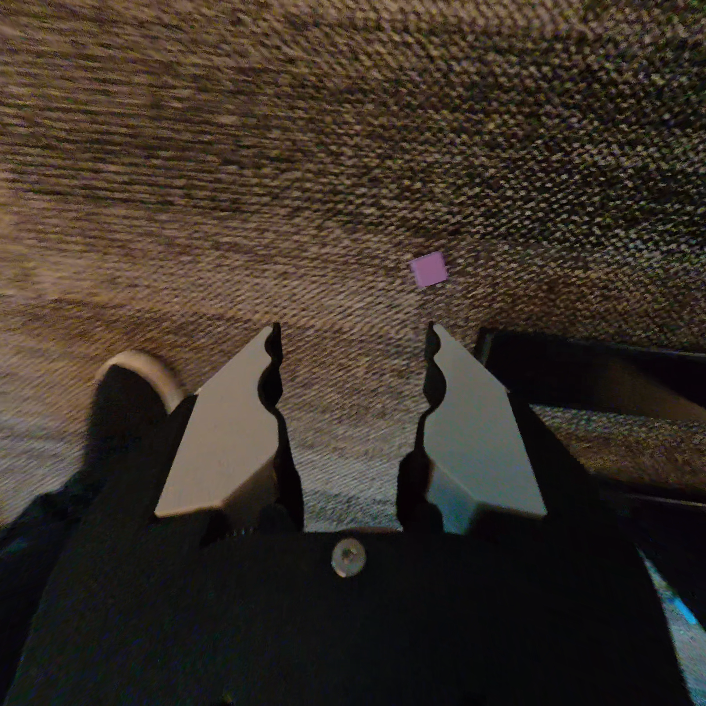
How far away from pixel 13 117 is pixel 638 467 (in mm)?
760

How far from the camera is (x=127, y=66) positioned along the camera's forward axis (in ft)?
0.820

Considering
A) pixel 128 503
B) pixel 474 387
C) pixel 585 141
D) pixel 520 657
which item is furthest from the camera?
pixel 585 141

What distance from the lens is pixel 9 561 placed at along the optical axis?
28.4 cm

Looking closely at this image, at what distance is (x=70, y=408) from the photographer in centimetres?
40.0

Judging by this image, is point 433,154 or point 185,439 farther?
point 433,154

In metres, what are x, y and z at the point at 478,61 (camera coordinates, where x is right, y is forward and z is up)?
(0.098, 0.231, 0.227)

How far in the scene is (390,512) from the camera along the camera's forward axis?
431mm

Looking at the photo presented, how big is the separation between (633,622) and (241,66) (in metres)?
0.368

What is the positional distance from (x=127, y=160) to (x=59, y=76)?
7.6 cm

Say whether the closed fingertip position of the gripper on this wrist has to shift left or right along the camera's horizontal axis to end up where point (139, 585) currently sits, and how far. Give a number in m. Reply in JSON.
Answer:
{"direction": "left", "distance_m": 0.036}

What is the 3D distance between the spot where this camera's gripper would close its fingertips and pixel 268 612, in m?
0.122

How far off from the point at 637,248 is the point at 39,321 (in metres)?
0.642

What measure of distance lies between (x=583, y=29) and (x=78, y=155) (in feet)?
1.433

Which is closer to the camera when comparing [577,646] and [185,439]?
[577,646]

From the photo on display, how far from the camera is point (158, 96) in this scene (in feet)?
0.842

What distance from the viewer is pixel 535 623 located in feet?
0.140

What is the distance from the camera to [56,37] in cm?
24.6

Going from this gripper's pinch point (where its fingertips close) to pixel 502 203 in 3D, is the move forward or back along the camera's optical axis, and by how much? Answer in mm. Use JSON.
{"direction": "forward", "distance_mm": 115}

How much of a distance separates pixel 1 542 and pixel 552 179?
627 mm

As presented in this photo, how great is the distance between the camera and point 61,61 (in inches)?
9.92

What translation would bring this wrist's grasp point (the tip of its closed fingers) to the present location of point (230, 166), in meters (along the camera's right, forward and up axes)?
(-0.114, 0.121, 0.157)

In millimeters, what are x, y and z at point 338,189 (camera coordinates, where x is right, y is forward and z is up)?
(-14, 274, 151)

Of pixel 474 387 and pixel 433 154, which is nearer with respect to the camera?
pixel 474 387

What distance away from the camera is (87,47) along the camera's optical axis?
24.7cm

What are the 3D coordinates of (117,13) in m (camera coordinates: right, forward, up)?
(-0.188, 0.237, 0.272)

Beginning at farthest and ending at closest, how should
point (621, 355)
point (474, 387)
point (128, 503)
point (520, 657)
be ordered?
point (621, 355) → point (474, 387) → point (128, 503) → point (520, 657)
